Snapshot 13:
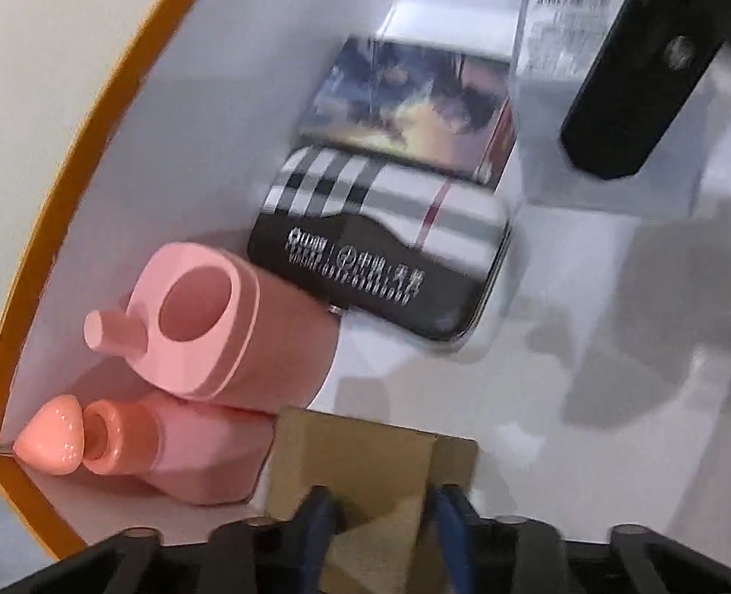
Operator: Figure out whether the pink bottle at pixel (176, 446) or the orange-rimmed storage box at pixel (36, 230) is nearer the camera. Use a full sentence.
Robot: For the orange-rimmed storage box at pixel (36, 230) versus the pink bottle at pixel (176, 446), closer to the camera is the orange-rimmed storage box.
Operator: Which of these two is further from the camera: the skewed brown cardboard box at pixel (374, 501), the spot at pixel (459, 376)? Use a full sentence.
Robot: For the skewed brown cardboard box at pixel (374, 501) versus the spot at pixel (459, 376), the deeper object is the spot at pixel (459, 376).
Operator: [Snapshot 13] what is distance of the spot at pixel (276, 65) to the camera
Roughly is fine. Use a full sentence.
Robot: The camera is separated from the spot at pixel (276, 65) by 0.19 meters.
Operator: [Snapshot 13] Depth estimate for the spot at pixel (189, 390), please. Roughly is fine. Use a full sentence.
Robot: The camera sees the spot at pixel (189, 390) at a depth of 0.15 meters.
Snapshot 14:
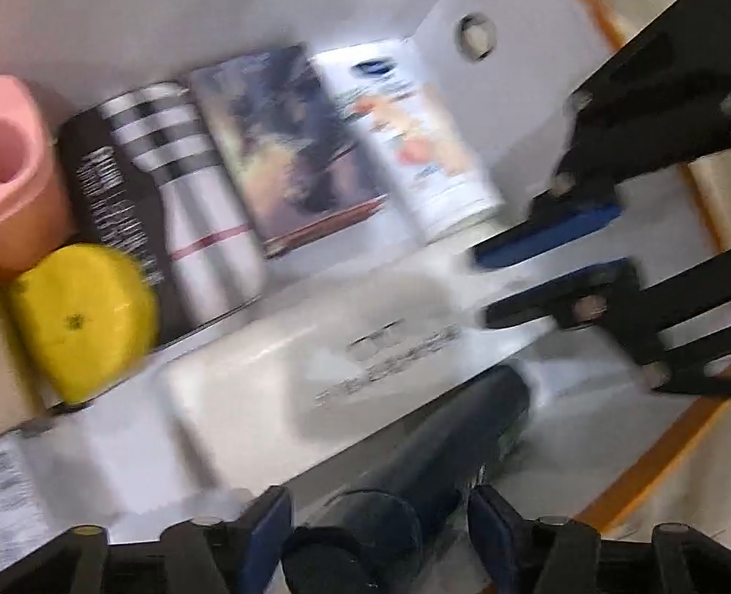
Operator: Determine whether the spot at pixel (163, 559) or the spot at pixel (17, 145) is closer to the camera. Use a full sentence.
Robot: Between the spot at pixel (163, 559) and the spot at pixel (17, 145), the lens is nearest to the spot at pixel (163, 559).
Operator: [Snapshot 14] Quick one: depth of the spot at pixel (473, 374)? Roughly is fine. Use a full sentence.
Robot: The camera depth at the spot at pixel (473, 374) is 0.22 meters.
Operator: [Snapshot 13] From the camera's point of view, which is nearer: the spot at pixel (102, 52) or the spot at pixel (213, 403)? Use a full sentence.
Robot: Checking the spot at pixel (102, 52) against the spot at pixel (213, 403), the one with less depth is the spot at pixel (213, 403).
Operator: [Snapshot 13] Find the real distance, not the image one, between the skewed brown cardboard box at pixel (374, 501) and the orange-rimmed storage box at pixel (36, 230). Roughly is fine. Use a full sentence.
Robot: distance from the skewed brown cardboard box at pixel (374, 501) to the orange-rimmed storage box at pixel (36, 230) is roughly 0.12 meters
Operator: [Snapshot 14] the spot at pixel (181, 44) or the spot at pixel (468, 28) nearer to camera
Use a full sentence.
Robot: Checking the spot at pixel (181, 44) against the spot at pixel (468, 28), the one with less depth is the spot at pixel (181, 44).
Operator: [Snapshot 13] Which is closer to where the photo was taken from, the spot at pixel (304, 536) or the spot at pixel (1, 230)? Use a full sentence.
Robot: Checking the spot at pixel (304, 536) against the spot at pixel (1, 230), the one with less depth is the spot at pixel (304, 536).
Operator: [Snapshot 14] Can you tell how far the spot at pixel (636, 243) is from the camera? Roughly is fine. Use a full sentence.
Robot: From the lens, the spot at pixel (636, 243) is about 0.20 meters away.
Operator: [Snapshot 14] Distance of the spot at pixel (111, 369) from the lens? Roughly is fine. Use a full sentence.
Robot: The picture puts the spot at pixel (111, 369) at a depth of 0.17 meters.
